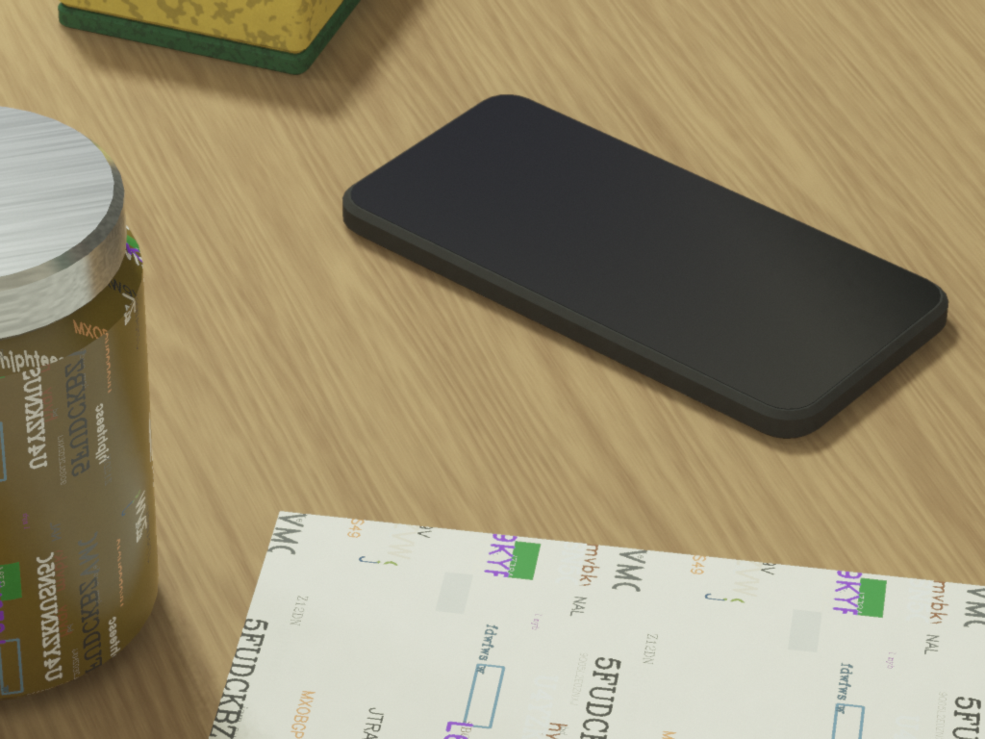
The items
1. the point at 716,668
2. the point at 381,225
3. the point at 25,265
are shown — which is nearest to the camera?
the point at 25,265

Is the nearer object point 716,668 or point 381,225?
point 716,668

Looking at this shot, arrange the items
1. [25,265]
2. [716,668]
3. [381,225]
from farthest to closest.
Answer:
[381,225], [716,668], [25,265]

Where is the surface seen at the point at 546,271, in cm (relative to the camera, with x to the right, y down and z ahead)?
(1.3, -2.3, 91.8)

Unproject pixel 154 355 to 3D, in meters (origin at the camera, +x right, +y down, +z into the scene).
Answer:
(-0.079, -0.003, 0.903)

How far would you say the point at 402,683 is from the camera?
81.1 cm

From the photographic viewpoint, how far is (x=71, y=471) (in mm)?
771

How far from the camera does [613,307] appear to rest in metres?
0.91

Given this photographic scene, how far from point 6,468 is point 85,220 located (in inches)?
2.03

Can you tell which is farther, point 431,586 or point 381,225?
point 381,225

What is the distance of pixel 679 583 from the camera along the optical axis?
0.84 metres

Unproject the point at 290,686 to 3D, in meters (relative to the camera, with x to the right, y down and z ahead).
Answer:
(-0.042, 0.067, 0.809)

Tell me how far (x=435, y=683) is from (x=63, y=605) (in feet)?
0.27

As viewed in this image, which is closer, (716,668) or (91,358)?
(91,358)

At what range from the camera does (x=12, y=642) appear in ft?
2.59

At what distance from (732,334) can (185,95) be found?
0.18m

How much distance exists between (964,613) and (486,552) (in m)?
0.10

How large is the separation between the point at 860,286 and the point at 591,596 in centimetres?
12.5

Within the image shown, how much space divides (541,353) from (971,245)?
0.379ft

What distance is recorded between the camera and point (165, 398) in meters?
0.89

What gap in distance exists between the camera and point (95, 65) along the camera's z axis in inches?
39.52

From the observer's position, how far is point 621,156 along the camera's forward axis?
95.8 cm

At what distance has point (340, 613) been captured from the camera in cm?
82.9
